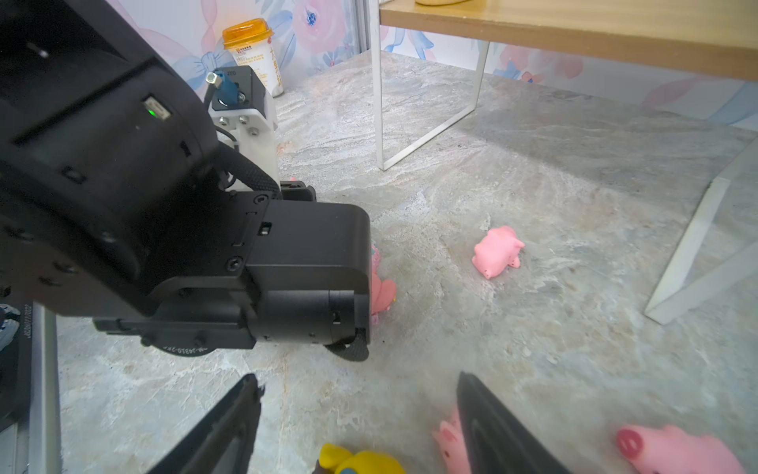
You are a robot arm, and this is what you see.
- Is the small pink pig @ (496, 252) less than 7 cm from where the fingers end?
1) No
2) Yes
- 1
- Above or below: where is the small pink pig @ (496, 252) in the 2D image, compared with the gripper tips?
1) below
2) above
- 2
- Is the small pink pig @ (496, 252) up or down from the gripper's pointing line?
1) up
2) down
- 2
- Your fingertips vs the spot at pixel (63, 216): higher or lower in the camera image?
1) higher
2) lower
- 2
